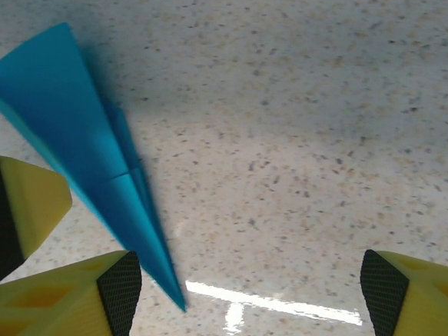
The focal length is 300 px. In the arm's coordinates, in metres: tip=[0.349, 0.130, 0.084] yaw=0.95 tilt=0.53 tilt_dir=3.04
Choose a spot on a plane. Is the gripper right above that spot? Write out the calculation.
Plane: at (85, 144)
Spot straight below the gripper: (290, 217)
Error right in the picture ≈ -0.122 m
Error up in the picture ≈ 0.042 m
Picture right, in the arm's axes = (cos(yaw), sin(yaw)) = (cos(0.95), sin(0.95)) = (0.582, 0.813)
Picture up, in the arm's axes = (-sin(yaw), cos(yaw)) = (-0.813, 0.582)
Move = error right × picture right + error up × picture up = -0.122 × (0.582, 0.813) + 0.042 × (-0.813, 0.582) = (-0.105, -0.075) m
Goal = tip + move = (0.349, 0.130) + (-0.105, -0.075) = (0.244, 0.055) m
Length of the move = √((-0.105)² + (-0.075)²) = 0.129 m
Lined up (within 0.02 m)? 0.129 ≥ 0.02, so no
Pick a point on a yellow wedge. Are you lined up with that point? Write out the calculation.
Yellow wedge: at (27, 206)
Spot straight below the gripper: (290, 217)
Error right in the picture ≈ -0.077 m
Error up in the picture ≈ 0.017 m
Picture right, in the arm's axes = (cos(yaw), sin(yaw)) = (cos(0.95), sin(0.95)) = (0.582, 0.813)
Picture up, in the arm's axes = (-sin(yaw), cos(yaw)) = (-0.813, 0.582)
Move = error right × picture right + error up × picture up = -0.077 × (0.582, 0.813) + 0.017 × (-0.813, 0.582) = (-0.059, -0.053) m
Goal = tip + move = (0.349, 0.130) + (-0.059, -0.053) = (0.290, 0.077) m
Length of the move = √((-0.059)² + (-0.053)²) = 0.079 m
Lined up (within 0.02 m)? 0.079 ≥ 0.02, so no
